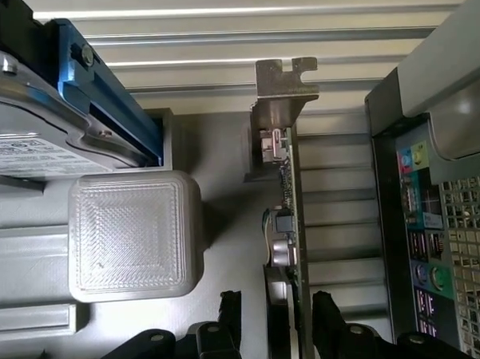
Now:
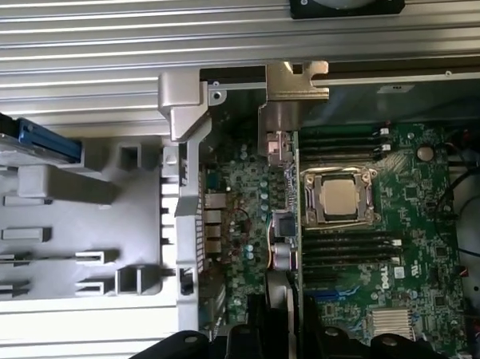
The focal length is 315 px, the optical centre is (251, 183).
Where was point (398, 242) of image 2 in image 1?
out of view
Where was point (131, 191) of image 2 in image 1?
[249, 220]
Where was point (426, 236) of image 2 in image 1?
out of view
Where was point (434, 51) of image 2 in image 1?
out of view
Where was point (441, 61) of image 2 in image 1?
out of view
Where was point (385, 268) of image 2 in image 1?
out of view
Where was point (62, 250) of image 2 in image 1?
[115, 345]
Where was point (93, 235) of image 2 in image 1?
[178, 313]
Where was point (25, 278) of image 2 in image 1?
out of view
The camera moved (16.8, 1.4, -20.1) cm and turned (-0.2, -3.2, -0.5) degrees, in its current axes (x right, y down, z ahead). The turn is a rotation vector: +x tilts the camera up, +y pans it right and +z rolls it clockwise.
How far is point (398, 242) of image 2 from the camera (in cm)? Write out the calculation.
Same point in image 1: out of view, so can't triangulate
Depth: about 36.5 cm
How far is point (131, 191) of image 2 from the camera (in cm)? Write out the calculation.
Same point in image 1: (249, 220)
Lens distortion: small
Corrected for the turn = (249, 220) rotated by (0.2, 3.2, 0.5) degrees = (266, 219)
Disparity in x = 266 - 131 = 135 px
Pixels from centre = 266 - 251 = 15 px
Depth = (focal length * move right - pixels from centre * move ahead) / disparity = (315 * 16.8 - 15 * (-20.1)) / 135 = (5292 - (-301.5)) / 135 = 5593.5 / 135 = 41.4 cm
